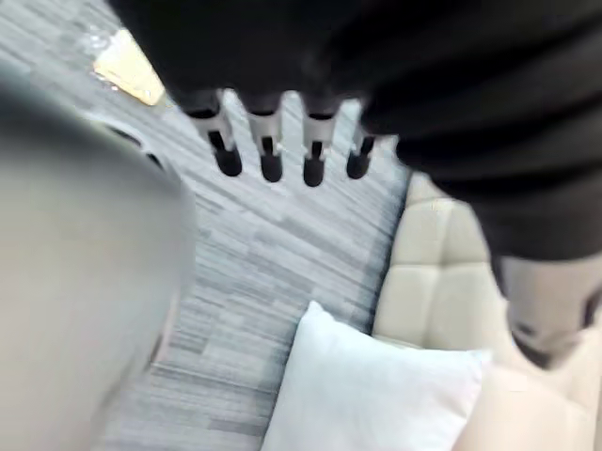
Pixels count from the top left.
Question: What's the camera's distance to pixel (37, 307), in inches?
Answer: That's 4 in.

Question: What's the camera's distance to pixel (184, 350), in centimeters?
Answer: It's 54 cm away.

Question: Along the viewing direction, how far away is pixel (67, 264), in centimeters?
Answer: I'd say 11 cm.

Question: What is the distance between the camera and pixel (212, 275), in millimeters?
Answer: It's about 576 mm away.

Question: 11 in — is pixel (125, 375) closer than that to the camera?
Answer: Yes

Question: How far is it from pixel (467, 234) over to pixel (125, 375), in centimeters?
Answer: It comes to 66 cm.

